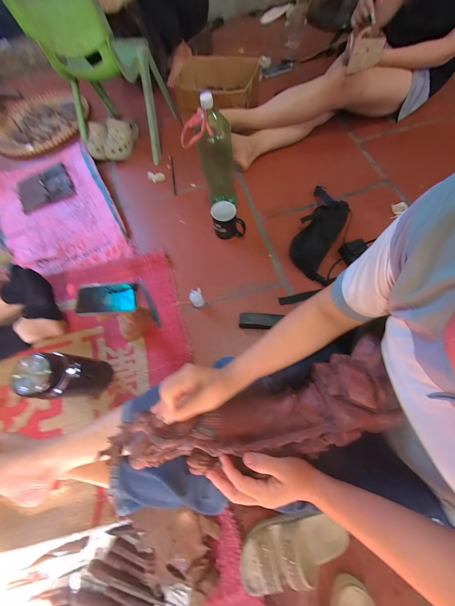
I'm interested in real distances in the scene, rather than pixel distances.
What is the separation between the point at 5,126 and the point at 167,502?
5.800 ft

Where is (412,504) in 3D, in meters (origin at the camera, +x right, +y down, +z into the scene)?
(0.282, 0.306, 0.325)

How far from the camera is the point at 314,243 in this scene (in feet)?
2.244

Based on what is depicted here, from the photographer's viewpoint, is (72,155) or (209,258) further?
(72,155)

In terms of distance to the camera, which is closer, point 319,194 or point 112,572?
point 112,572

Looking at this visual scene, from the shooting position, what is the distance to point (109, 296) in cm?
50.5

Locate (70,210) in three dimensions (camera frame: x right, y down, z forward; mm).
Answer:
(-626, -371, 853)

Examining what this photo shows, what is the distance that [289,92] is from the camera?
77.6 cm

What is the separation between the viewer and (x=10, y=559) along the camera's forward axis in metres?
0.467

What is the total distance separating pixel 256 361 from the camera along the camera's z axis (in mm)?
349

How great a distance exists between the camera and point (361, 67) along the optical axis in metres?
0.686

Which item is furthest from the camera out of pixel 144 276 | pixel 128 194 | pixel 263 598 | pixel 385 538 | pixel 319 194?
pixel 128 194

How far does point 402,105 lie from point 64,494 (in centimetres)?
169.2

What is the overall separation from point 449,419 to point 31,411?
88.2cm

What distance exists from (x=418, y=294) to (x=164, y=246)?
722 millimetres

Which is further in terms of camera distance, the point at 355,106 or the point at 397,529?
the point at 355,106

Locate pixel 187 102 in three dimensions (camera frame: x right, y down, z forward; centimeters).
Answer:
(-15.9, -80.7, 85.9)

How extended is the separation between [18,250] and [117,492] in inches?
34.19

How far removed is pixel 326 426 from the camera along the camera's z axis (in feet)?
1.024

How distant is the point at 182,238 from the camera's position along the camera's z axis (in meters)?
0.771

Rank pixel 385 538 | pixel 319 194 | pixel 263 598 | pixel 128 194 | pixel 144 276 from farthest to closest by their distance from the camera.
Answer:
1. pixel 128 194
2. pixel 319 194
3. pixel 144 276
4. pixel 263 598
5. pixel 385 538

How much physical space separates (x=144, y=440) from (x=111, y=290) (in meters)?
0.334

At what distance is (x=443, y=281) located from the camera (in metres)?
0.188
